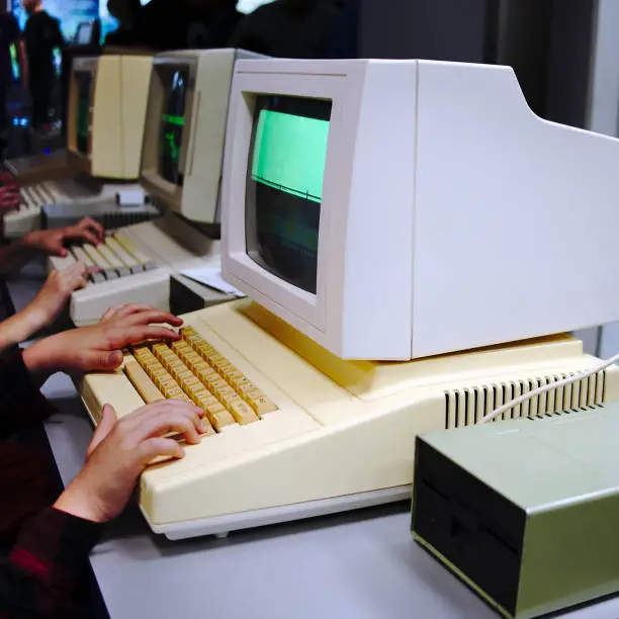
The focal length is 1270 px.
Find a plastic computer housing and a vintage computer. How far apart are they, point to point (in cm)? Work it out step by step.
Plastic computer housing: at (193, 130), depth ~ 192.0 cm
Vintage computer: at (168, 189), depth ~ 203.7 cm
Gap across the image ~ 9.3 cm
Depth gap = 203.7 - 192.0 = 11.7 cm
Straight-line distance = sqrt(gap across the image**2 + depth gap**2) = sqrt(9.3**2 + 11.7**2) = 14.9 cm
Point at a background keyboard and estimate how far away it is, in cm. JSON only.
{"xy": [110, 258], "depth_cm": 204.0}
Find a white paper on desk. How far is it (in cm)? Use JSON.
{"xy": [212, 280], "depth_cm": 179.9}
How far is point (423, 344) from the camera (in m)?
1.402
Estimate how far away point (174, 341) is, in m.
1.596
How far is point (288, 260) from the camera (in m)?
1.528
